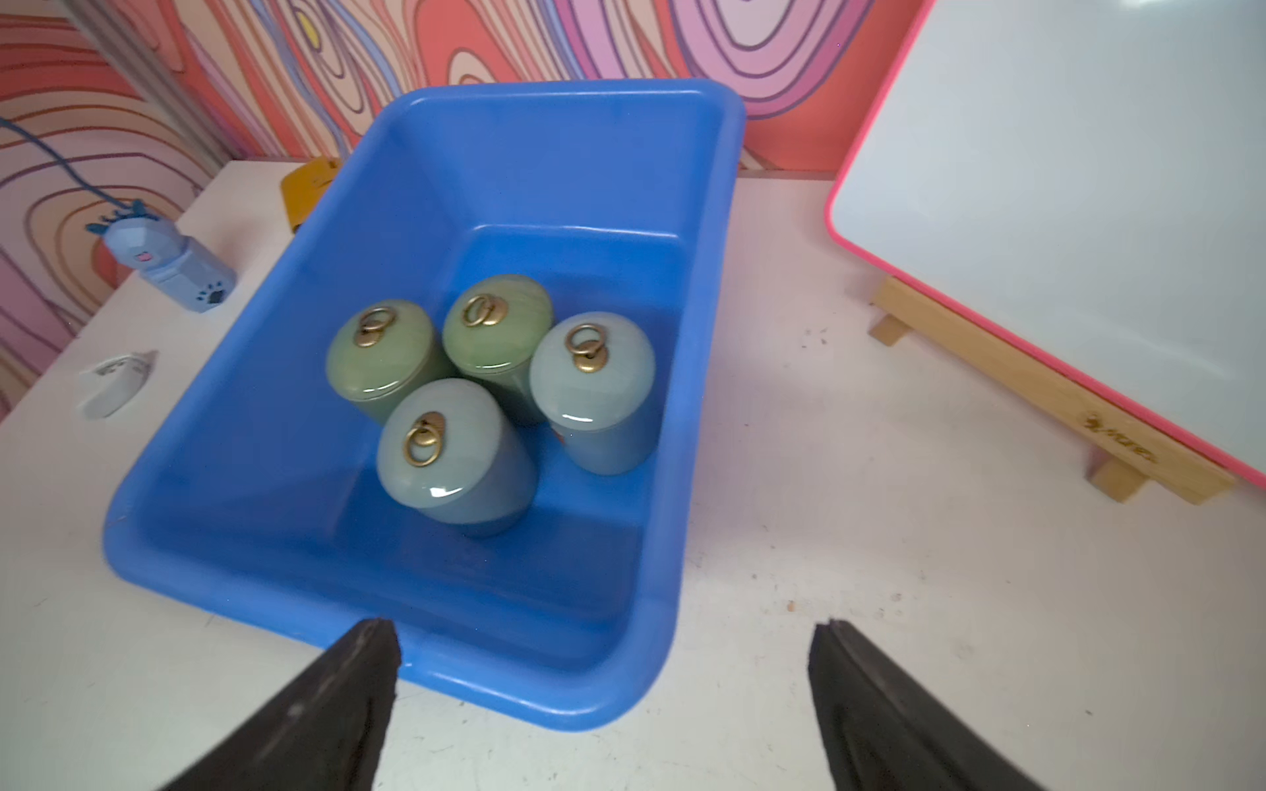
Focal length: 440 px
- physical length of the tea canister at (595, 355): 10.8 cm.
- true width of the tea canister at (595, 355): 7.1 cm.
